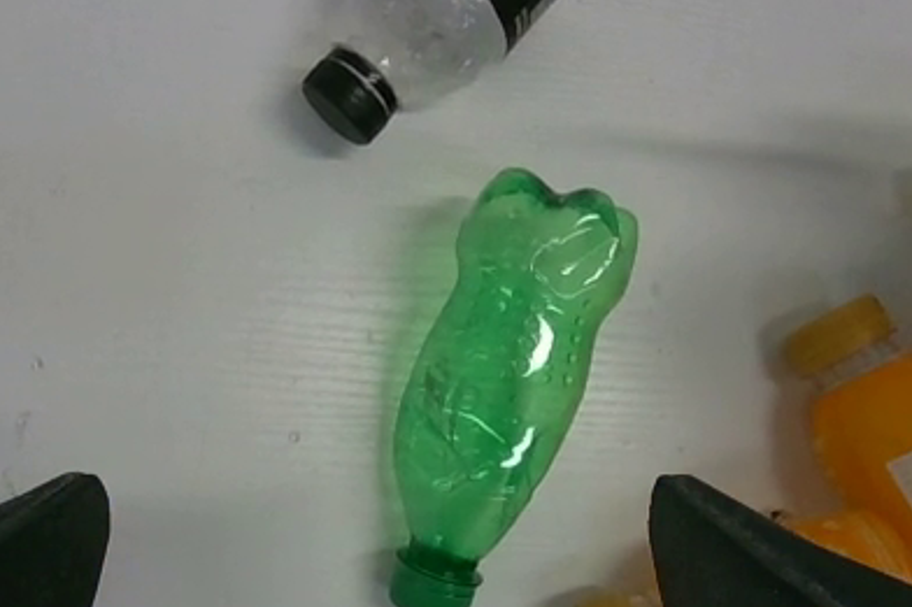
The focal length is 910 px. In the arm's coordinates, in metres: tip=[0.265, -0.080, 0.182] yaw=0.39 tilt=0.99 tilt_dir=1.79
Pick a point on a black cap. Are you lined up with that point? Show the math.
Black cap: at (350, 96)
Where the gripper would land if it went straight down: (271, 479)
Error right in the picture ~ 0.022 m
Error up in the picture ~ 0.128 m
Picture right, in the arm's axes = (cos(yaw), sin(yaw)) = (cos(0.39), sin(0.39)) = (0.925, 0.380)
Picture up, in the arm's axes = (-sin(yaw), cos(yaw)) = (-0.380, 0.925)
Move = error right * picture right + error up * picture up = 0.022 * (0.925, 0.380) + 0.128 * (-0.380, 0.925) = (-0.028, 0.127) m
New position = tip + move = (0.265, -0.080) + (-0.028, 0.127) = (0.237, 0.047) m
Distance to move = sqrt((-0.028)**2 + 0.127**2) = 0.130 m
Lined up (within 0.02 m)? 0.130 >= 0.02, so no
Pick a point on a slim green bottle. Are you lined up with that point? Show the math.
Slim green bottle: at (508, 382)
Where the gripper would land if it went straight down: (271, 479)
Error right in the picture ~ 0.070 m
Error up in the picture ~ 0.031 m
Picture right, in the arm's axes = (cos(yaw), sin(yaw)) = (cos(0.39), sin(0.39)) = (0.925, 0.380)
Picture up, in the arm's axes = (-sin(yaw), cos(yaw)) = (-0.380, 0.925)
Move = error right * picture right + error up * picture up = 0.070 * (0.925, 0.380) + 0.031 * (-0.380, 0.925) = (0.053, 0.055) m
New position = tip + move = (0.265, -0.080) + (0.053, 0.055) = (0.318, -0.025) m
Distance to move = sqrt(0.053**2 + 0.055**2) = 0.076 m
Lined up (within 0.02 m)? 0.076 >= 0.02, so no
